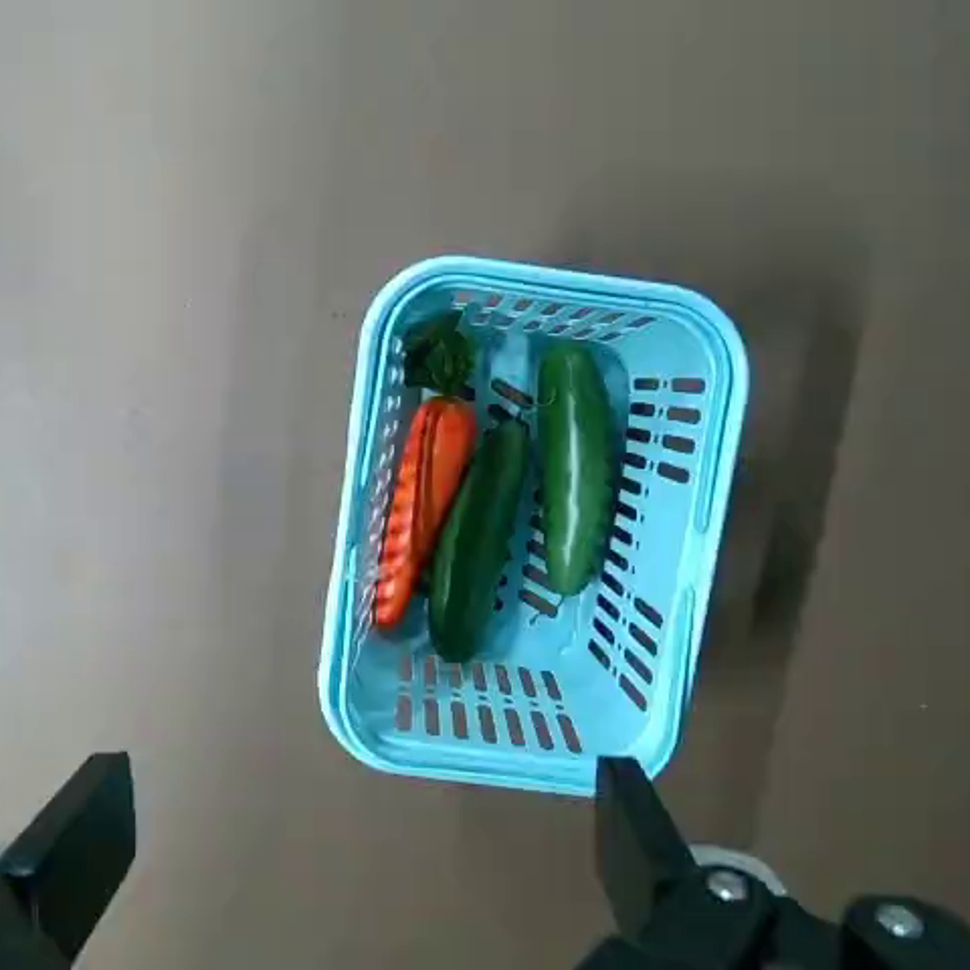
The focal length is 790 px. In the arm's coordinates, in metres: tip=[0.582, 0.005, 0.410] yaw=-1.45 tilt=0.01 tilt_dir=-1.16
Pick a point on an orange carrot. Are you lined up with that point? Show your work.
Orange carrot: pixel (423, 504)
Spot straight below the gripper: (398, 506)
Error right in the picture ≈ 0.016 m
Error up in the picture ≈ 0.002 m
Picture right, in the arm's axes = (cos(yaw), sin(yaw)) = (cos(-1.45), sin(-1.45)) = (0.121, -0.993)
Picture up, in the arm's axes = (-sin(yaw), cos(yaw)) = (0.993, 0.121)
Move = error right * picture right + error up * picture up = 0.016 * (0.121, -0.993) + 0.002 * (0.993, 0.121) = (0.004, -0.016) m
New position = tip + move = (0.582, 0.005) + (0.004, -0.016) = (0.586, -0.011) m
Distance to move = sqrt(0.004^2 + (-0.016)^2) = 0.016 m
Lined up (within 0.02 m)? 0.016 < 0.02, so yes
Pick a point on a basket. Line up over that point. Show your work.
Basket: pixel (542, 516)
Spot straight below the gripper: (398, 506)
Error right in the picture ≈ 0.100 m
Error up in the picture ≈ -0.009 m
Picture right, in the arm's axes = (cos(yaw), sin(yaw)) = (cos(-1.45), sin(-1.45)) = (0.121, -0.993)
Picture up, in the arm's axes = (-sin(yaw), cos(yaw)) = (0.993, 0.121)
Move = error right * picture right + error up * picture up = 0.100 * (0.121, -0.993) + (-0.009) * (0.993, 0.121) = (0.003, -0.100) m
New position = tip + move = (0.582, 0.005) + (0.003, -0.100) = (0.585, -0.095) m
Distance to move = sqrt(0.003^2 + (-0.100)^2) = 0.100 m
Lined up already (within 0.02 m)? 0.100 >= 0.02, so no
